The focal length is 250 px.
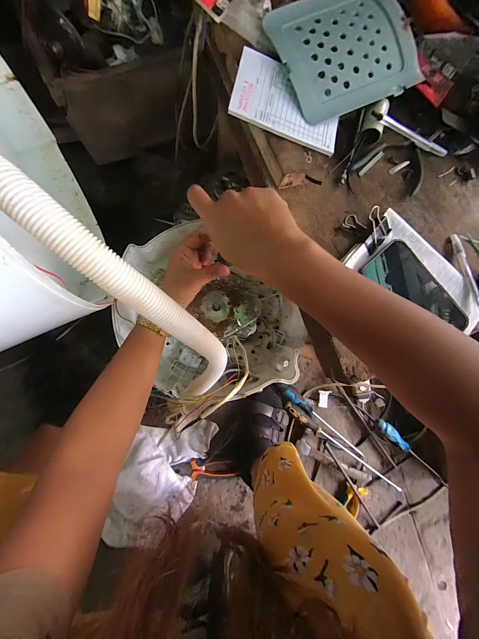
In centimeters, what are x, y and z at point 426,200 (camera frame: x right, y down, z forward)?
(28.7, -18.3, 38.4)

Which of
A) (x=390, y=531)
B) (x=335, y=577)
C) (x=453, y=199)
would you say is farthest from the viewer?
(x=390, y=531)

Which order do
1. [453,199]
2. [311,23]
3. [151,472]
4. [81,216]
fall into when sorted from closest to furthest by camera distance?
[311,23] → [453,199] → [81,216] → [151,472]

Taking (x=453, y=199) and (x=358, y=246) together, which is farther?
(x=453, y=199)

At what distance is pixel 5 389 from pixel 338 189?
32.81 inches

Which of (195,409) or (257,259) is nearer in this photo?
(257,259)

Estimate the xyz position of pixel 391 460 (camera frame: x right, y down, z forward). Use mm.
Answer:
(406, 376, 669)

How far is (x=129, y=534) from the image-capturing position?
0.558m

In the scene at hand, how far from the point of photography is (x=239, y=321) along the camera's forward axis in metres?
0.533

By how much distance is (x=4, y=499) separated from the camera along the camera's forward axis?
322 mm

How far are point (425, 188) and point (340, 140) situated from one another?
0.150 meters

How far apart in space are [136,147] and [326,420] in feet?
2.747

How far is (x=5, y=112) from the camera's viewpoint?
42.2 cm

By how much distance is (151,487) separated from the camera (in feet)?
1.820

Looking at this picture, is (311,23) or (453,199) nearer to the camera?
(311,23)

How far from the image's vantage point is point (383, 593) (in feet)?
0.612

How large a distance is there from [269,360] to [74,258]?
0.508m

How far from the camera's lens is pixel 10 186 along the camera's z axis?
0.169 m

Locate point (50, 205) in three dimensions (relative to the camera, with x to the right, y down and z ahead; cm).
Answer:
(-13.7, -8.3, 18.1)

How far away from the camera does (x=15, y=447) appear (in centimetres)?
59.2

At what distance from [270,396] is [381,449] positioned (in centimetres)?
32.9

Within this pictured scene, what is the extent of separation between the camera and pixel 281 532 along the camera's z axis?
260mm

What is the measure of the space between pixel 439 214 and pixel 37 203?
50.2cm
